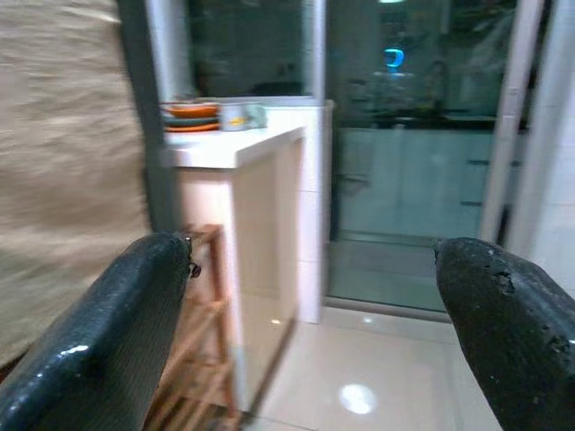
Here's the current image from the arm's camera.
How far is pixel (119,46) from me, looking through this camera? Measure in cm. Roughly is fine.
53 cm
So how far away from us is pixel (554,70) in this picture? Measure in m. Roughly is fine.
0.94 m
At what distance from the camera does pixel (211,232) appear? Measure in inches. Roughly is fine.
30 in
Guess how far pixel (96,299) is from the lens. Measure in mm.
64 mm
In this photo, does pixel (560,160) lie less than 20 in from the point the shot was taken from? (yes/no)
No
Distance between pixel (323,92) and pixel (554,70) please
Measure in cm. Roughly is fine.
61 cm
